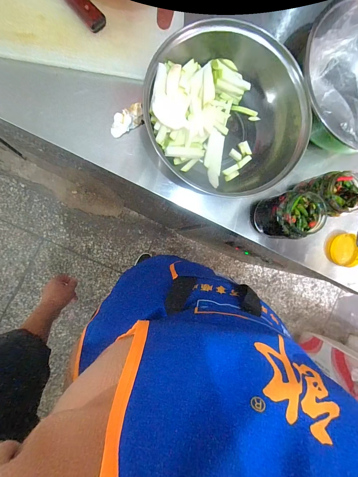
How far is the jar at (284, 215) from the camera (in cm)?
44.8
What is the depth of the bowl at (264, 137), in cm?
42.3
